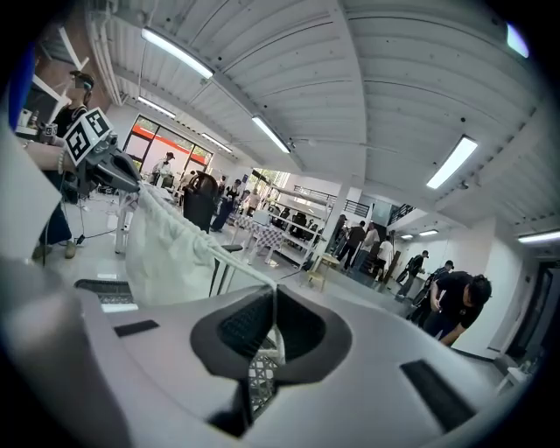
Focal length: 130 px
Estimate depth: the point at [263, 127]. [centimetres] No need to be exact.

Its depth is about 217cm.

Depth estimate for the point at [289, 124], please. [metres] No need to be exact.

It's roughly 2.38m from the lens.

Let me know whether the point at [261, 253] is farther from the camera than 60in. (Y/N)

Y

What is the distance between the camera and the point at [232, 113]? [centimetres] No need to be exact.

Depth: 250cm.

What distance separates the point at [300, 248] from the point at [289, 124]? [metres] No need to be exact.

Roughly 3.66m.

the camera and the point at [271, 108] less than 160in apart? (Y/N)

Y

